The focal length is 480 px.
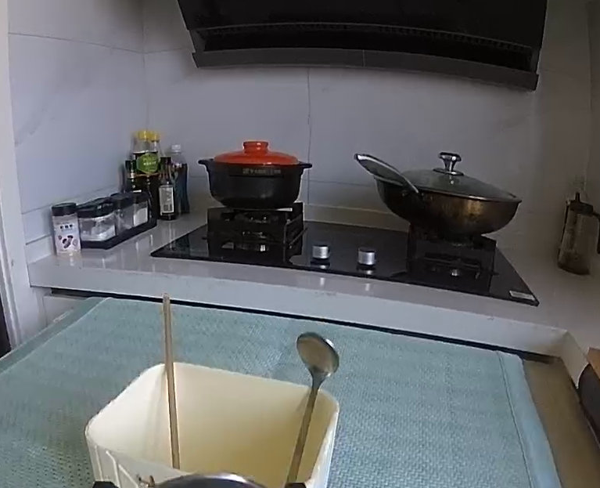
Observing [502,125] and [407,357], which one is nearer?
[407,357]

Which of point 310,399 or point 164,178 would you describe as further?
point 164,178

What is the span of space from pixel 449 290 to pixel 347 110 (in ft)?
2.079

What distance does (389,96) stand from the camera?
1237 mm

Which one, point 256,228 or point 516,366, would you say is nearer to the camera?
point 516,366

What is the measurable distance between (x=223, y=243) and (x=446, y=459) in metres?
0.679

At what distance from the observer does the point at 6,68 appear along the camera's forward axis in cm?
77.8

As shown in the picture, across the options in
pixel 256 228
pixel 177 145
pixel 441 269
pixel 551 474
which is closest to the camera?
pixel 551 474

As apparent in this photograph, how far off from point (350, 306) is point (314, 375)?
0.421 metres

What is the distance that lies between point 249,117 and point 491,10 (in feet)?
2.356

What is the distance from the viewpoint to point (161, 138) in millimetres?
1371

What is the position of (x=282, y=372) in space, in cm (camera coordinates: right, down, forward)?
(-2.3, 17.0, 62.7)

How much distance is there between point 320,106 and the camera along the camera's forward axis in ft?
4.201

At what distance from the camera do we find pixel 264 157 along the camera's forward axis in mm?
1037

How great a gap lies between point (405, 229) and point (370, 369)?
2.284 feet

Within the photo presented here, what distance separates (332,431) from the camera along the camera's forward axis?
12.43 inches

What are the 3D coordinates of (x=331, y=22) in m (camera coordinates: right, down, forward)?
(0.099, -0.545, 1.090)

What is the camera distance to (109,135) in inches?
46.26

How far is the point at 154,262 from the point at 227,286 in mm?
188

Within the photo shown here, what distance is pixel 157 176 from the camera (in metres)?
1.274

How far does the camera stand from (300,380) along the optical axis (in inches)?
24.06

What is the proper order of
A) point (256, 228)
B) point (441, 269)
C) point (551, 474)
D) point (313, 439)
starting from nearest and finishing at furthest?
point (313, 439) → point (551, 474) → point (441, 269) → point (256, 228)

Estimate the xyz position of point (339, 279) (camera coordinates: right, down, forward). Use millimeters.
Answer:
(68, 59, 836)
